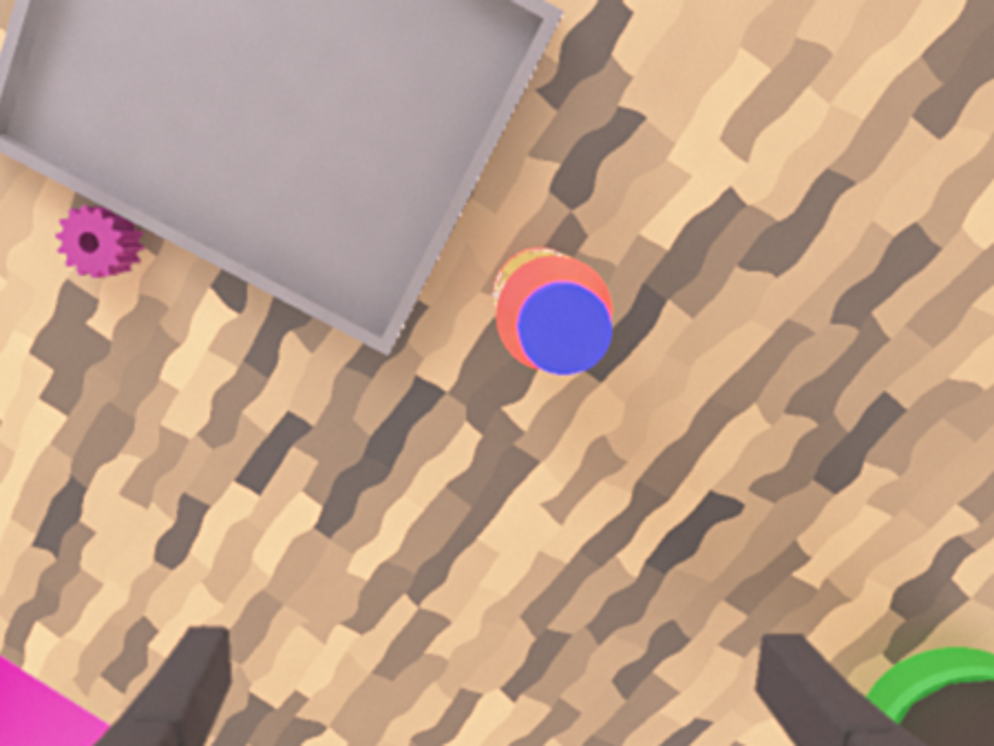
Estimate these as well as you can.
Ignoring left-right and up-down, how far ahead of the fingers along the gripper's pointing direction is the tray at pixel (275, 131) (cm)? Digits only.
26.5

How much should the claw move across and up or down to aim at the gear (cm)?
16.3 left, then 5.8 up

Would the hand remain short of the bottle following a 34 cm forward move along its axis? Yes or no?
no

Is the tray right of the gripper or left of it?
left

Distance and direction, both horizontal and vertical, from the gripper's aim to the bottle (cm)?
3.2 right, then 3.3 up

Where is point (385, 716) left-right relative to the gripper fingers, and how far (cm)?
3.3 left

